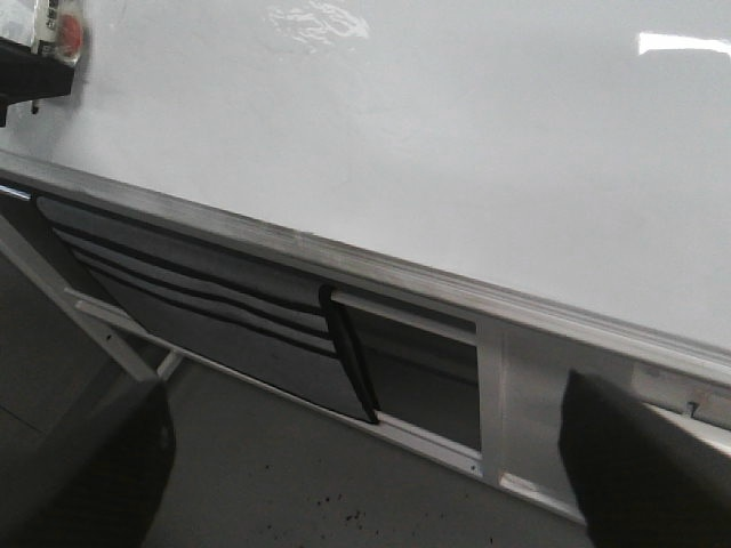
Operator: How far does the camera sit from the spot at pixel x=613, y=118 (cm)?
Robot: 26.4 centimeters
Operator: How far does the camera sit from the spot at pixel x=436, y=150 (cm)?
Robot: 31.1 centimeters
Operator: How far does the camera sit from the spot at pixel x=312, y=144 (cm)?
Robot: 35.0 centimeters
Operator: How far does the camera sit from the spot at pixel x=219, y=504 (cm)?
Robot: 114.4 centimeters
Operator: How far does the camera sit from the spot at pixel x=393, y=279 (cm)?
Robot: 34.8 centimeters
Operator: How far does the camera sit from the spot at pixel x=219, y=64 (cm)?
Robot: 36.3 centimeters
